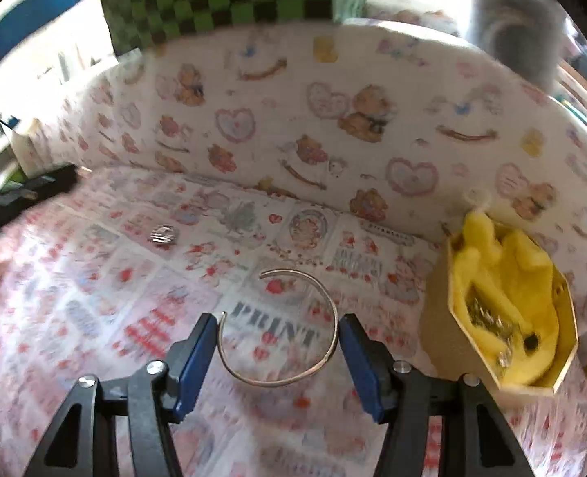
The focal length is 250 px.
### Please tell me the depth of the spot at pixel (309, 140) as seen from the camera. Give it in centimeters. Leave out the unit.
17.8

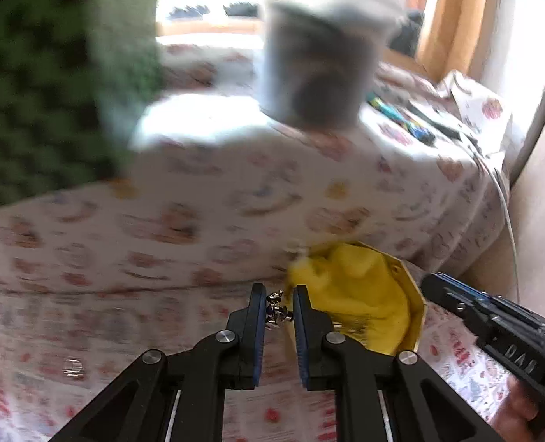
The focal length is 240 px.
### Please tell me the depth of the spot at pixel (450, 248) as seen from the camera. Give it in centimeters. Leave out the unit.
23.0

